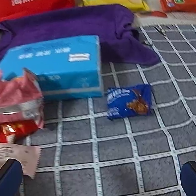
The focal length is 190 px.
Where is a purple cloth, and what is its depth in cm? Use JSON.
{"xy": [67, 27], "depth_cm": 42.3}
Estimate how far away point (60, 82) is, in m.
0.240
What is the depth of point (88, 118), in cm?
24.5
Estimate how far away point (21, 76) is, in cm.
21.5
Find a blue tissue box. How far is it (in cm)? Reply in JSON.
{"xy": [57, 70], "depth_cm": 22.9}
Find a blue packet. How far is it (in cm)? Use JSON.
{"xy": [130, 101], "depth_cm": 23.7}
